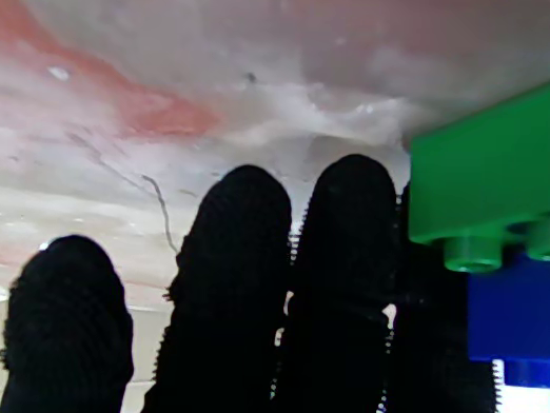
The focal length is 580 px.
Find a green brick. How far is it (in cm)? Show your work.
Position in the image: (515, 170)
Endpoints: (521, 95), (541, 259)
Size in the image = √((541 - 521)² + (259 - 95)²) = 165 px
Physical size ≈ 2.4 cm
Distance from the camera = focal length × physical size / size in the image = 580 × 2.4 / 165 = 8.4 cm
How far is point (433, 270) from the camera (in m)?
0.109
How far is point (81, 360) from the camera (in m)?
0.091
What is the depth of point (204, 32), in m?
0.079
